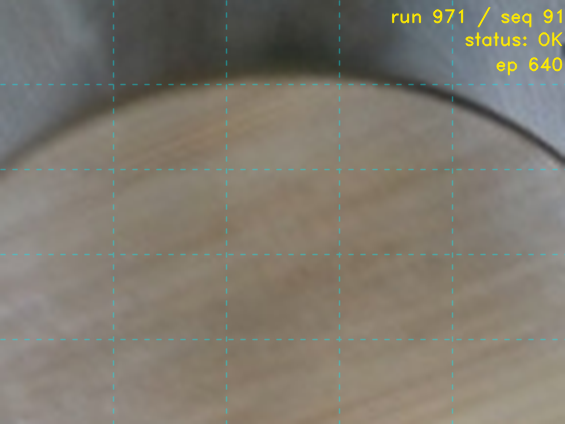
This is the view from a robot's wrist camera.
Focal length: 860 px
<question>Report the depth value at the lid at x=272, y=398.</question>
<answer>69 mm from the camera.</answer>
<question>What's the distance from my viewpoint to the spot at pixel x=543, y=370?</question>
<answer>Around 70 mm.</answer>
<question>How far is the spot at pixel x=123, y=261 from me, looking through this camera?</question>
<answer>Estimated at 63 mm.</answer>
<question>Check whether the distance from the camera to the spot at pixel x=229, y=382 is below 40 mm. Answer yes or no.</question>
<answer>no</answer>
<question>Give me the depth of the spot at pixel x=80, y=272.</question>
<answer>It's 63 mm away.</answer>
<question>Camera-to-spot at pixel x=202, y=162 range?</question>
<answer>Depth: 60 mm.</answer>
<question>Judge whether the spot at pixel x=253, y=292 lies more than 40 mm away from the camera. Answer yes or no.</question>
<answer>yes</answer>
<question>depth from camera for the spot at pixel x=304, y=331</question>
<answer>67 mm from the camera.</answer>
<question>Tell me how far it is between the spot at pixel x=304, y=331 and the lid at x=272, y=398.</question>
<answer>7 mm</answer>
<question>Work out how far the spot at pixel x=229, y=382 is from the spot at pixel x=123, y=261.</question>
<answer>roughly 14 mm</answer>
